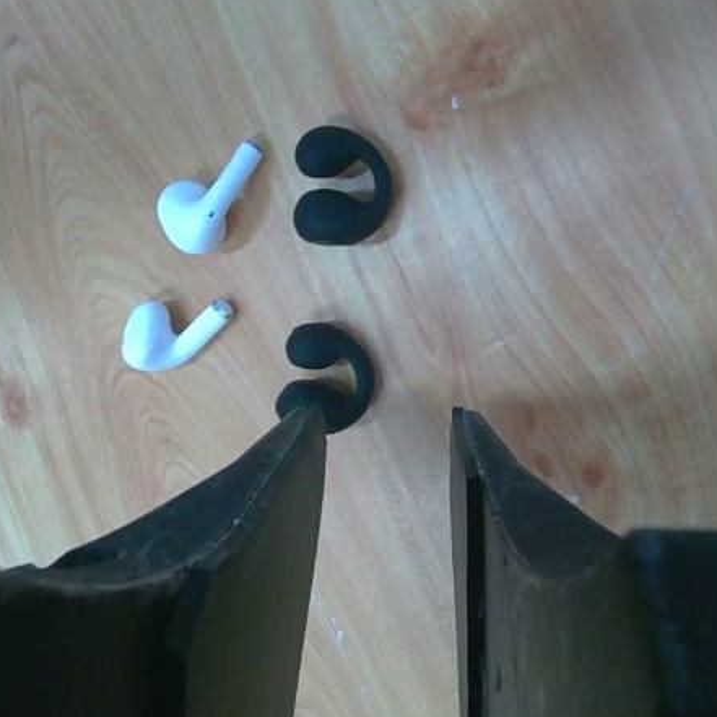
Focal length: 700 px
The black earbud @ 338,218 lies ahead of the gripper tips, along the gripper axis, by 39 millimeters.
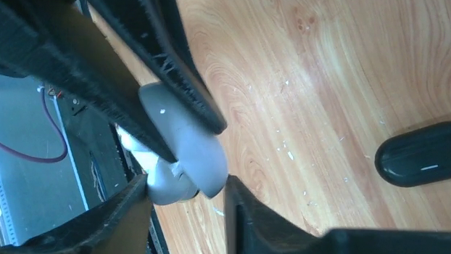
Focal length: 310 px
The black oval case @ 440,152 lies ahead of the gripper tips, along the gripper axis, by 51 millimeters.
